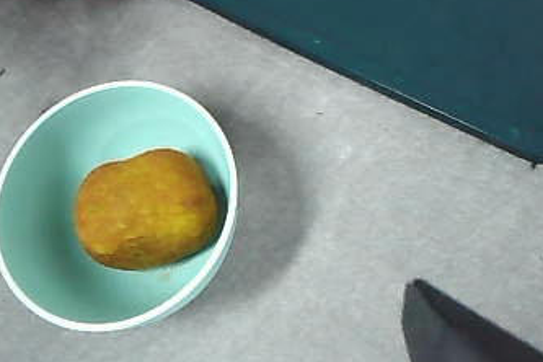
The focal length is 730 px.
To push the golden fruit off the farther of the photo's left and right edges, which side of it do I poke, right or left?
left

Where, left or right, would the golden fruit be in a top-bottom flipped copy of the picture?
left

